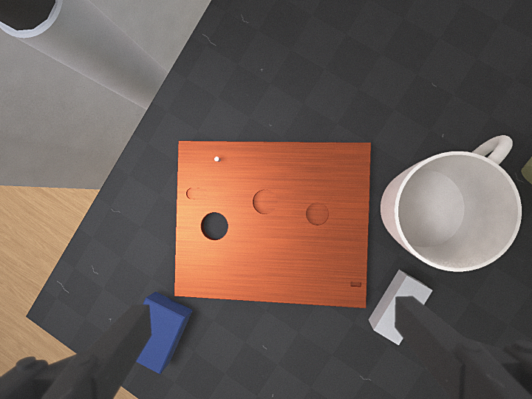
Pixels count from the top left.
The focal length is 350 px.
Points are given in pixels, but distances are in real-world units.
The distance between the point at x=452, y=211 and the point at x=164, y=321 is 12.3 inches.
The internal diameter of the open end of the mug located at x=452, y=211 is 3.5 inches.
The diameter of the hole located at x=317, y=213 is 0.9 inches.
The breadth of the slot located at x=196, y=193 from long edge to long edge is 0.5 inches.
